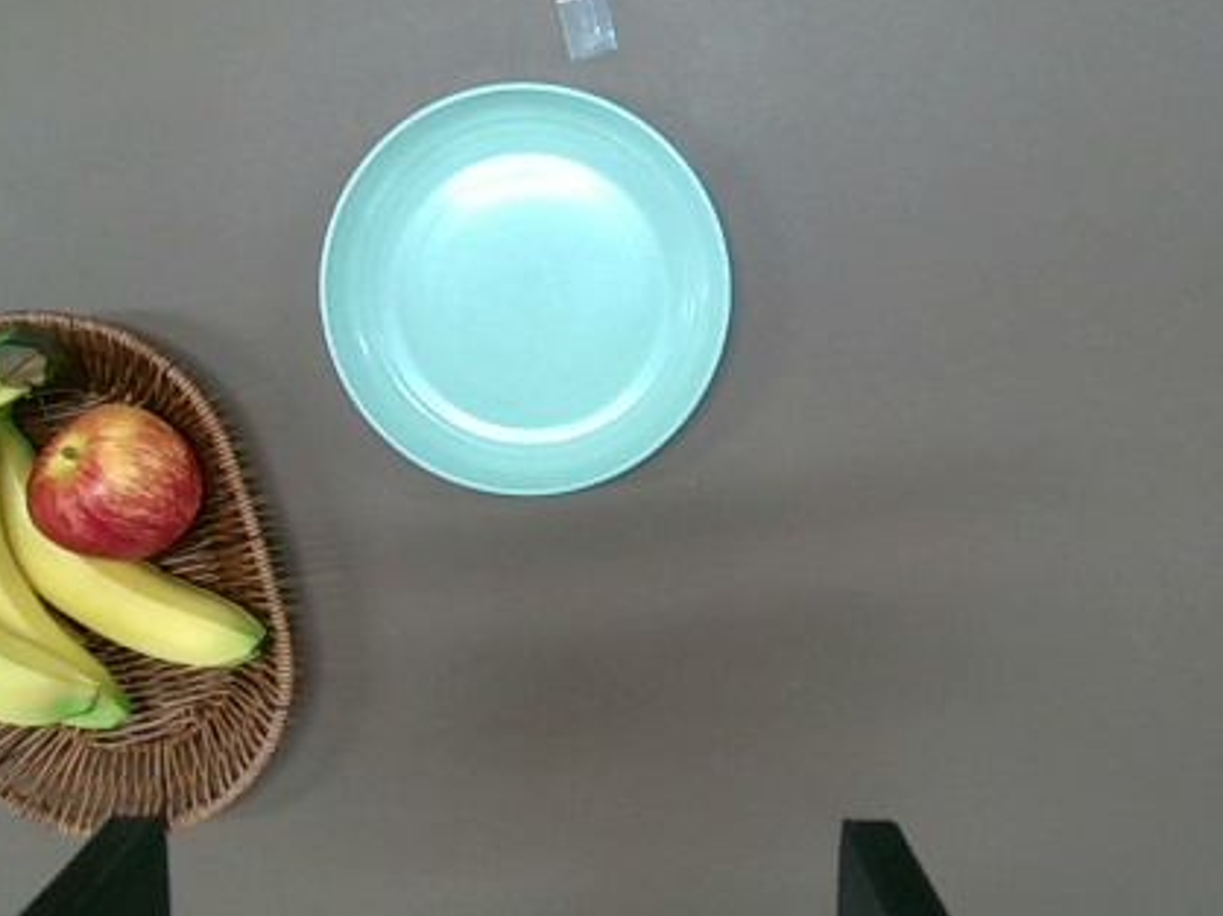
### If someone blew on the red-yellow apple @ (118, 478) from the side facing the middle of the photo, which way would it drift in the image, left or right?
left

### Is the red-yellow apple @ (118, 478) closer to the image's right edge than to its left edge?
no

